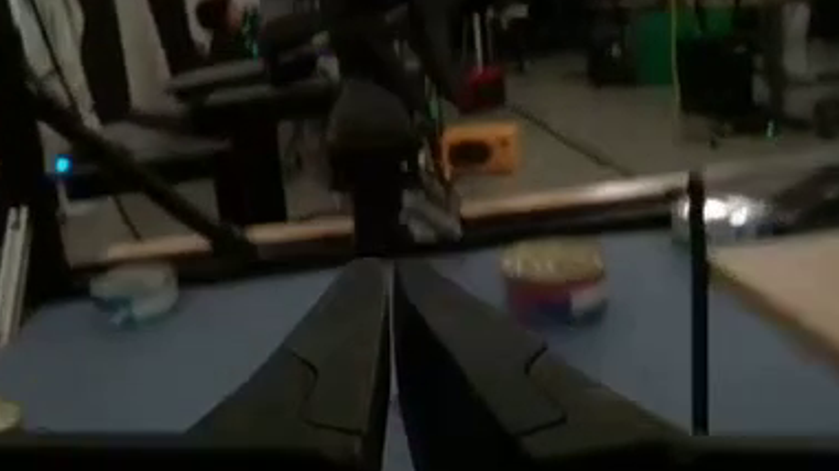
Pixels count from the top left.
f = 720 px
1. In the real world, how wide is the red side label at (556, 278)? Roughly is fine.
Close to 8 cm.
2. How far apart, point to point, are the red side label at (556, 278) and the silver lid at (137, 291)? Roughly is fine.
I'd say 38 cm.
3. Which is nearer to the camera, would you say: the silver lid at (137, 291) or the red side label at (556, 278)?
That's the red side label.
